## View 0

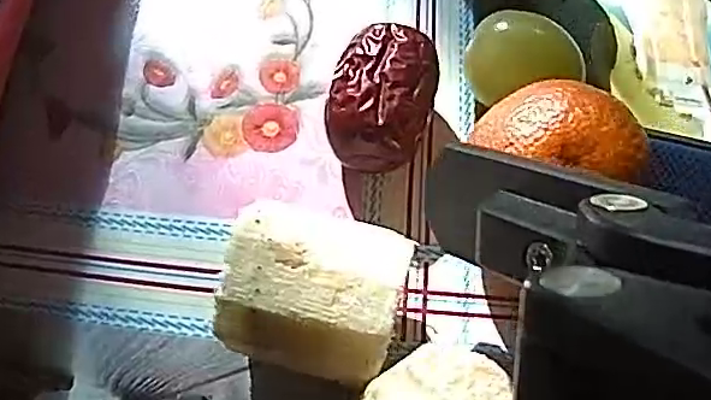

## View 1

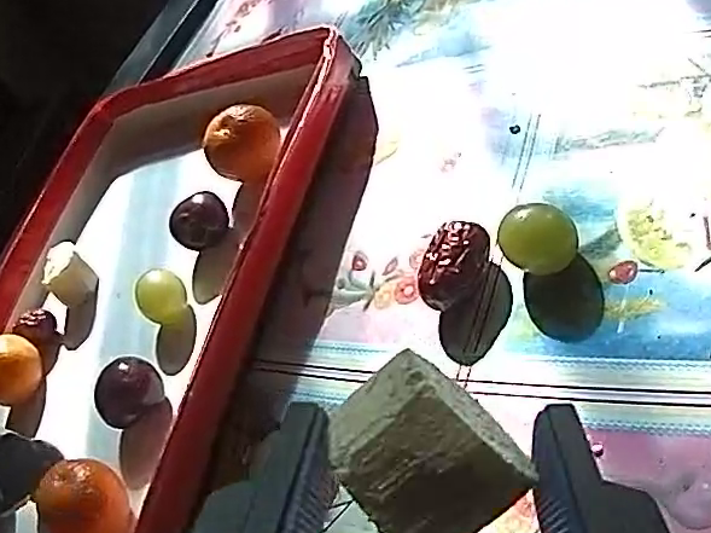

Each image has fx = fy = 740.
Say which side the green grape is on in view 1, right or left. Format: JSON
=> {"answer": "right"}
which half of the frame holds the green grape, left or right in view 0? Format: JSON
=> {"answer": "right"}
